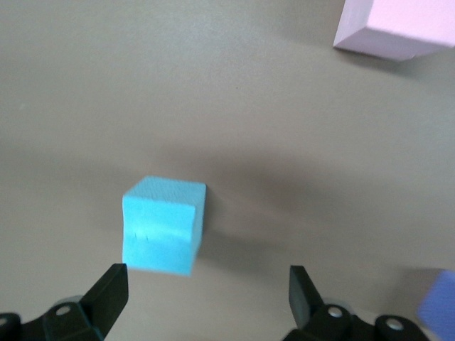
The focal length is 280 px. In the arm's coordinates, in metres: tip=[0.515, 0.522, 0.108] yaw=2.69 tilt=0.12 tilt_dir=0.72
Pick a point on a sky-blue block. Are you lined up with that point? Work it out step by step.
Sky-blue block: at (163, 209)
Spot straight below the gripper: (223, 203)
Offset right in the image ≈ -0.044 m
Offset up in the image ≈ 0.017 m, after correcting for the viewing angle (in raw pixels, the point is below the landing spot)
Image right, in the arm's axes = (cos(yaw), sin(yaw)) = (cos(2.69), sin(2.69)) = (-0.900, 0.436)
Image up, in the arm's axes = (-sin(yaw), cos(yaw)) = (-0.436, -0.900)
Move = offset right · image right + offset up · image up = -0.044 · (-0.900, 0.436) + 0.017 · (-0.436, -0.900) = (0.032, -0.034) m
Target = tip + move = (0.515, 0.522) + (0.032, -0.034) = (0.547, 0.488) m
Length of the move = √(0.032² + (-0.034)²) = 0.047 m
Lined up (within 0.02 m)? 0.047 ≥ 0.02, so no
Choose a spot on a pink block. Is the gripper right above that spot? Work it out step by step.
Pink block: at (397, 30)
Spot straight below the gripper: (223, 203)
Offset right in the image ≈ 0.118 m
Offset up in the image ≈ 0.143 m
Image right, in the arm's axes = (cos(yaw), sin(yaw)) = (cos(2.69), sin(2.69)) = (-0.900, 0.436)
Image up, in the arm's axes = (-sin(yaw), cos(yaw)) = (-0.436, -0.900)
Move = offset right · image right + offset up · image up = 0.118 · (-0.900, 0.436) + 0.143 · (-0.436, -0.900) = (-0.169, -0.077) m
Target = tip + move = (0.515, 0.522) + (-0.169, -0.077) = (0.346, 0.445) m
Length of the move = √((-0.169)² + (-0.077)²) = 0.186 m
Lined up (within 0.02 m)? 0.186 ≥ 0.02, so no
